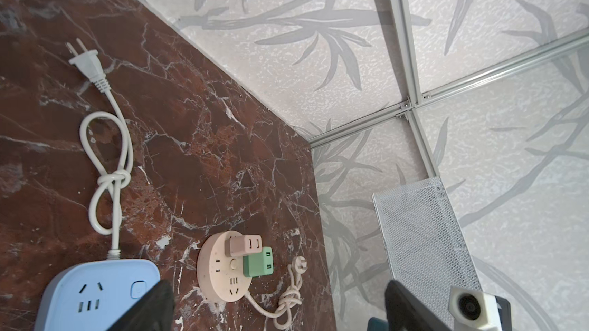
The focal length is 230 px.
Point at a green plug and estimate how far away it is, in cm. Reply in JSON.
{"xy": [257, 263], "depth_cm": 38.0}
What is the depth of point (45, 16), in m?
0.277
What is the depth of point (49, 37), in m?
0.274
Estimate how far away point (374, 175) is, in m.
0.801
